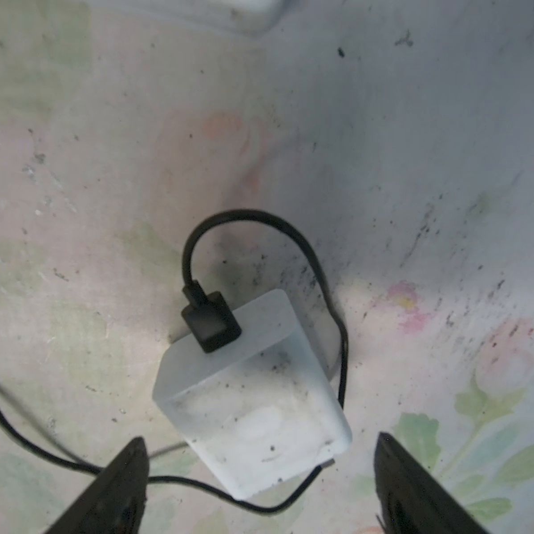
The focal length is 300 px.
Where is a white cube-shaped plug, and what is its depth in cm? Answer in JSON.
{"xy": [248, 401], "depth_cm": 9.9}
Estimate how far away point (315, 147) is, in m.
0.103
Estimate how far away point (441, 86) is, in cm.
10.0
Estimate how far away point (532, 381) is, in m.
0.156
